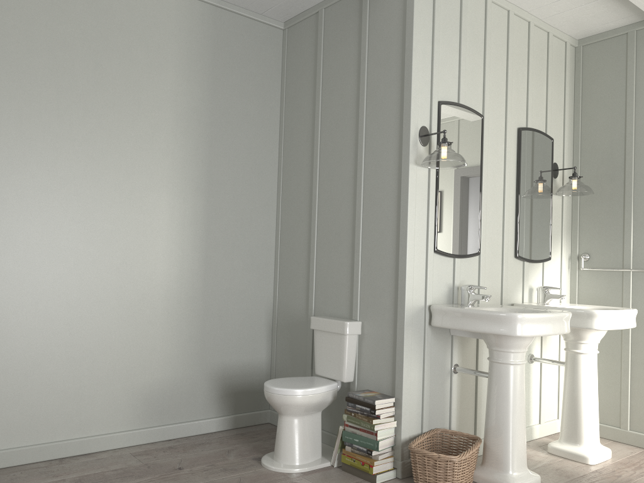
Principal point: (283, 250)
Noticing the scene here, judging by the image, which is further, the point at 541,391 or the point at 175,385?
the point at 541,391

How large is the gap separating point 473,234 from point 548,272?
906 millimetres

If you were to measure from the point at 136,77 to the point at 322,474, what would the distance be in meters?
2.45

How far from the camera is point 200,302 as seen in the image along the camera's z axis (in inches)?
138

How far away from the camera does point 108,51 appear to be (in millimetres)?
3158

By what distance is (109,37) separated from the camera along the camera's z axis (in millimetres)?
3163

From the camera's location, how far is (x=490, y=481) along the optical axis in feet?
9.16

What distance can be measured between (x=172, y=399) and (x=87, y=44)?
2.11 meters

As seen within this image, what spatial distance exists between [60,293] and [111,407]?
72 cm

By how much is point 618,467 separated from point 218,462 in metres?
2.27

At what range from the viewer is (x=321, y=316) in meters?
3.45

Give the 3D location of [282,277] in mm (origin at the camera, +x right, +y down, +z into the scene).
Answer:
(-3, 187, 3782)

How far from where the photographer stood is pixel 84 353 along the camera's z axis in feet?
10.1

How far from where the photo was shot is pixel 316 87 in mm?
3573

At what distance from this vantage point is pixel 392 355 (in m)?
2.97

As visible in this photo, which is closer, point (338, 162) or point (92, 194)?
point (92, 194)

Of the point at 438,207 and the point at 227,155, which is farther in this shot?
the point at 227,155

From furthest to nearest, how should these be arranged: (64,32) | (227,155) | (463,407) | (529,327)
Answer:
1. (227,155)
2. (463,407)
3. (64,32)
4. (529,327)

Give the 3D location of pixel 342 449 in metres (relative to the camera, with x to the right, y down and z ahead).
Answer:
(0.32, 1.08, 3.01)

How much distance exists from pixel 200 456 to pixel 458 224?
6.40ft

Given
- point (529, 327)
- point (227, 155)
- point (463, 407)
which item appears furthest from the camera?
point (227, 155)

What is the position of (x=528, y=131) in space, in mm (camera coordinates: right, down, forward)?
(1593, -772, 3605)

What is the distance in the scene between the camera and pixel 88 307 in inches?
122
